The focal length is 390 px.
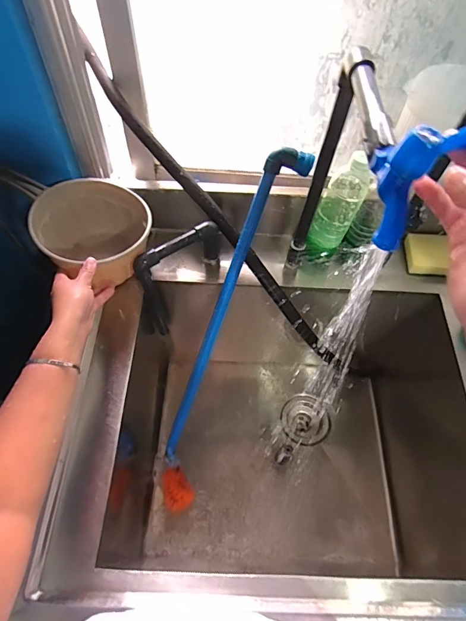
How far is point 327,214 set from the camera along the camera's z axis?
63.4cm

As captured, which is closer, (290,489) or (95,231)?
(95,231)

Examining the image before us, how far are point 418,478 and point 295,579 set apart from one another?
1.475 feet

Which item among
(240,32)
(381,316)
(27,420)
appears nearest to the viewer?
(27,420)

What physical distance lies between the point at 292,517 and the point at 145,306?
0.544 m

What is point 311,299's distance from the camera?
2.411ft

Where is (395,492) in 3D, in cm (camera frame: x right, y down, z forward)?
(35.5, 39.7, 84.2)

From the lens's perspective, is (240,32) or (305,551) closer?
(240,32)

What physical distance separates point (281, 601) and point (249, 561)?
1.188ft

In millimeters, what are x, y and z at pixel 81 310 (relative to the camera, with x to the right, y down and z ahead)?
(-196, 0, 500)

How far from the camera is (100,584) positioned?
45.8 cm

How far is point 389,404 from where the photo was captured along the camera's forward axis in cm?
92.1

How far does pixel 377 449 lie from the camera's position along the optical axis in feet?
2.903

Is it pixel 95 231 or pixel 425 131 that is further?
pixel 95 231

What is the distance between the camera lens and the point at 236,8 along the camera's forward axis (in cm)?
62.4

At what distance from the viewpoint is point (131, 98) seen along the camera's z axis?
668mm

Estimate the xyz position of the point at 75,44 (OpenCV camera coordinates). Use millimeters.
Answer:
(-242, -410, 595)

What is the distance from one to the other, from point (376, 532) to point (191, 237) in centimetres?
71.2

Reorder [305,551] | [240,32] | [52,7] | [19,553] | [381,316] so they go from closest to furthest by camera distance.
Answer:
[19,553] < [52,7] < [240,32] < [305,551] < [381,316]

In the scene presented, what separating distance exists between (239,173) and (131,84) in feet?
0.848

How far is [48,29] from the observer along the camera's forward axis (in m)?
0.518

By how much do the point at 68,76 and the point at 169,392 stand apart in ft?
2.179

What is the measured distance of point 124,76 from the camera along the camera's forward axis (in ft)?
2.108
